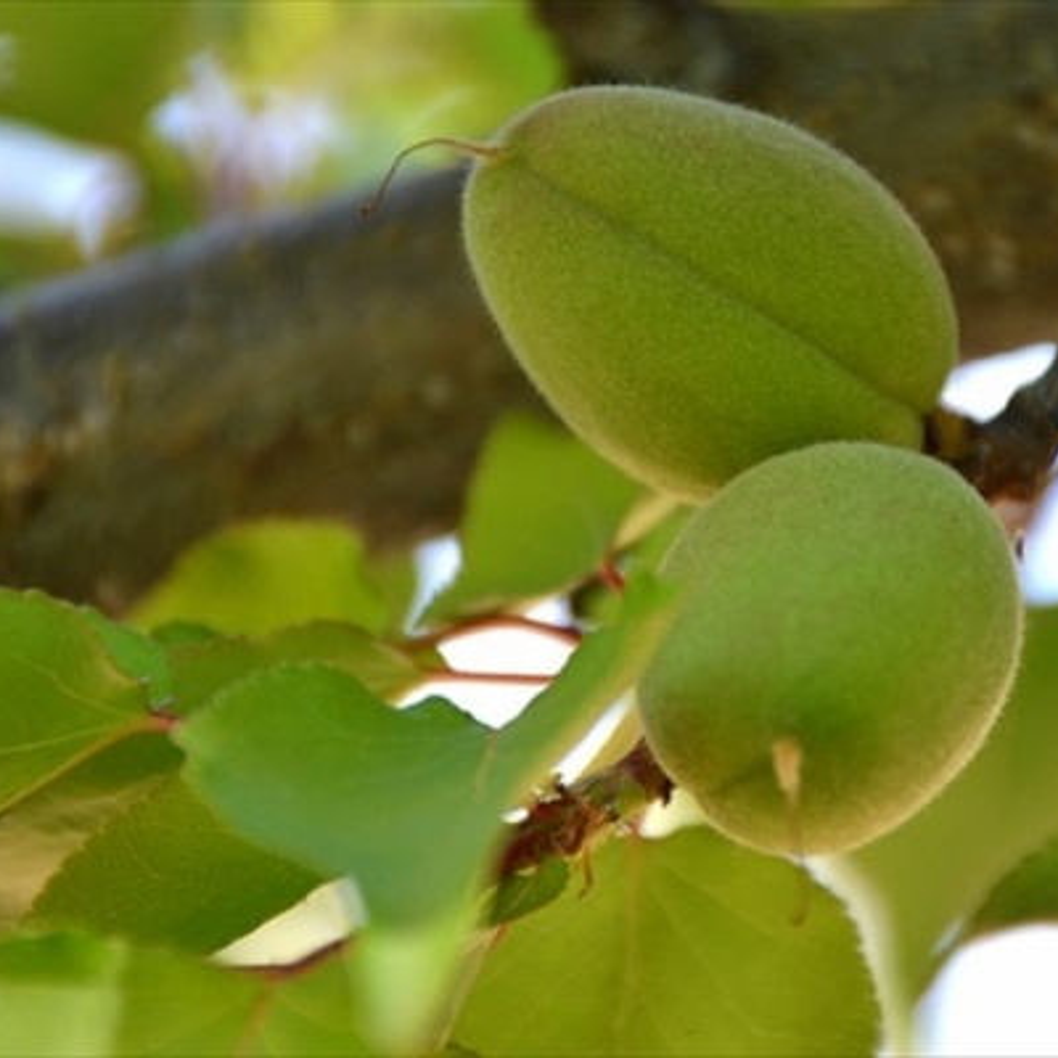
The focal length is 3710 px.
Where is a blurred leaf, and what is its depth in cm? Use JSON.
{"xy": [403, 792], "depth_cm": 24.2}
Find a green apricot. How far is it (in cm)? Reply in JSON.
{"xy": [702, 284], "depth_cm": 28.3}
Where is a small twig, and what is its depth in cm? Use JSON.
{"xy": [585, 810], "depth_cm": 27.3}
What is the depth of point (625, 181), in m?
0.283
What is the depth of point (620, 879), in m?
0.303
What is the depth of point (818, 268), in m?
0.285
